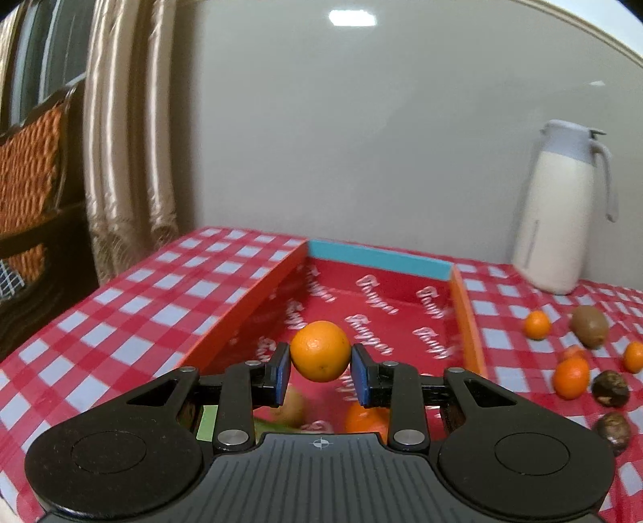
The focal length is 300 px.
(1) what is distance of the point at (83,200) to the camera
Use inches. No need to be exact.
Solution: 20 inches.
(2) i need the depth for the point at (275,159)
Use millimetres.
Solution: 516 millimetres.
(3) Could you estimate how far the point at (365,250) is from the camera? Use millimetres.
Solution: 315 millimetres.
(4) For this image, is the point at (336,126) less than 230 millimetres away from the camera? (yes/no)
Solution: No.
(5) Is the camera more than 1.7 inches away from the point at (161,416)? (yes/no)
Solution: Yes.
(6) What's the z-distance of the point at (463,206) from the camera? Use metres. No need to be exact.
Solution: 0.47 metres.
